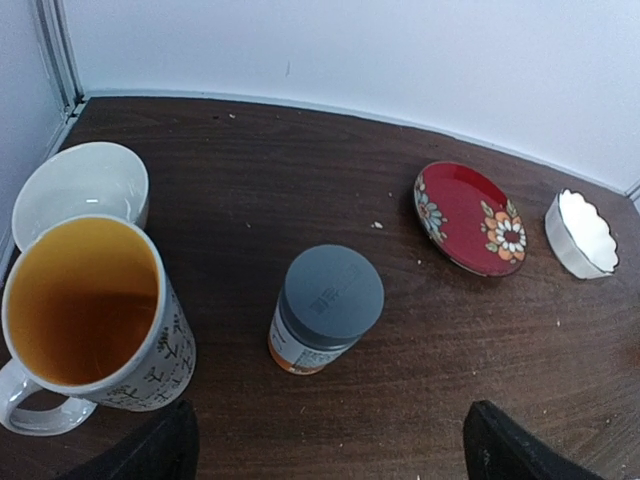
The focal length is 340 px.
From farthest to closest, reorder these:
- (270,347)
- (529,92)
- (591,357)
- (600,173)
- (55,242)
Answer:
(600,173), (529,92), (591,357), (270,347), (55,242)

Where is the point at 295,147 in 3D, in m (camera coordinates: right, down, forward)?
(-0.038, -0.115, 0.364)

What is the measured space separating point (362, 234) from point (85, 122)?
1.164 feet

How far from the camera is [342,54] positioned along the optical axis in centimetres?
37.2

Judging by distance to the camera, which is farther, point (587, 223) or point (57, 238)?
point (587, 223)

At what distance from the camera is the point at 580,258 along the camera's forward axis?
35.1cm

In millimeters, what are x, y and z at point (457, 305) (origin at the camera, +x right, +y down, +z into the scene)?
(125, 54, 310)

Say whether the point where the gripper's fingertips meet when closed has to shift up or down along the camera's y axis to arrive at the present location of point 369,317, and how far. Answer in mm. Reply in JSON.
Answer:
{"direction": "up", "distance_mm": 20}

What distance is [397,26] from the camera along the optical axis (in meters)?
0.339

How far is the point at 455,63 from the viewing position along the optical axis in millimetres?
381

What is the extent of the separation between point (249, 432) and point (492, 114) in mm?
522

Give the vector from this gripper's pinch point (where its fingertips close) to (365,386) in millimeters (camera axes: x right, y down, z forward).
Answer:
(28, 55, 157)

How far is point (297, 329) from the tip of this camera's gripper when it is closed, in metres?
0.073

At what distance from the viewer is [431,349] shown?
0.281 meters

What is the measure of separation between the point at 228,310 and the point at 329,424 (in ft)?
0.386

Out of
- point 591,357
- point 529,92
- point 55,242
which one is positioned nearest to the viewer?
point 55,242

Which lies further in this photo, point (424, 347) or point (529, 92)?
point (529, 92)

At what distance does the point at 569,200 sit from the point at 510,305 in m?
0.223

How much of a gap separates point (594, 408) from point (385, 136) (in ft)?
1.431

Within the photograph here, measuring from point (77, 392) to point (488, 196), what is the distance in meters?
0.439

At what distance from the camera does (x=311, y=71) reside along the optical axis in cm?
39.2

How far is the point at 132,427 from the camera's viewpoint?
0.190m

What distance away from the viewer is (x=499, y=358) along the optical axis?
29.1cm

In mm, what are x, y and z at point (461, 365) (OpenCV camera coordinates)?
(121, 105, 279)

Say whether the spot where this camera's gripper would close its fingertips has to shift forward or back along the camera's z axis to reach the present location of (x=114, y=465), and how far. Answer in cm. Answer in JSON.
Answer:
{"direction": "back", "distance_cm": 4.1}

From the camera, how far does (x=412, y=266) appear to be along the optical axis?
12.64 inches
